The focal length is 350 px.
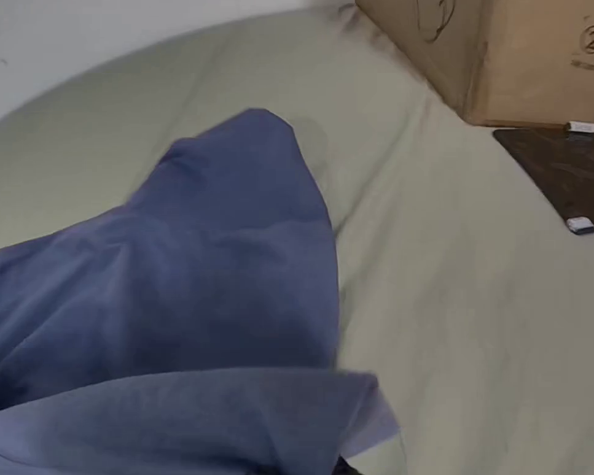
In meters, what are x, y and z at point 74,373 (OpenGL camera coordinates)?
(-0.179, -0.100, -0.226)

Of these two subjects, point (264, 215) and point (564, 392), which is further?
point (264, 215)

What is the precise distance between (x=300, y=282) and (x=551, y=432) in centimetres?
21.3

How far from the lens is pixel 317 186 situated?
0.331 metres

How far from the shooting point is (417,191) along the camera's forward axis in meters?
0.314

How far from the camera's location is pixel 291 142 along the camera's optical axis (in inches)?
13.42

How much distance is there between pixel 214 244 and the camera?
28.2 centimetres

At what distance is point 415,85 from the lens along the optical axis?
1.468ft

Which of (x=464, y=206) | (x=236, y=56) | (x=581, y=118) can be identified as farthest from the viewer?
(x=236, y=56)

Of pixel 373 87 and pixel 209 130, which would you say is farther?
pixel 373 87

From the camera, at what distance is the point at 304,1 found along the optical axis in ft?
2.504

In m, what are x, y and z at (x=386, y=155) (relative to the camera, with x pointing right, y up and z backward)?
(0.090, 0.087, -0.350)

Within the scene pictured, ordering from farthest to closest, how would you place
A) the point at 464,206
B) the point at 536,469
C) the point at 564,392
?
the point at 464,206 → the point at 564,392 → the point at 536,469

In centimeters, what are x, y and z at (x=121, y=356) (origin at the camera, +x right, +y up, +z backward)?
(-13.4, -8.5, -23.0)

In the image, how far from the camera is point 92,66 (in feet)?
2.543

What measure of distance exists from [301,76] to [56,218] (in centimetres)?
38.4

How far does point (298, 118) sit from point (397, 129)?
116mm

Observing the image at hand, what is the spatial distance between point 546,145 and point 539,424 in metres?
0.328

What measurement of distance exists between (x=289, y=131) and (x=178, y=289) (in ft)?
0.634

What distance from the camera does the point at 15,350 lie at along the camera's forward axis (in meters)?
0.240

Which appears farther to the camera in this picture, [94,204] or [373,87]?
[373,87]

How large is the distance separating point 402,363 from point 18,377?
0.322m

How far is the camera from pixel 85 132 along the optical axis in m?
0.506
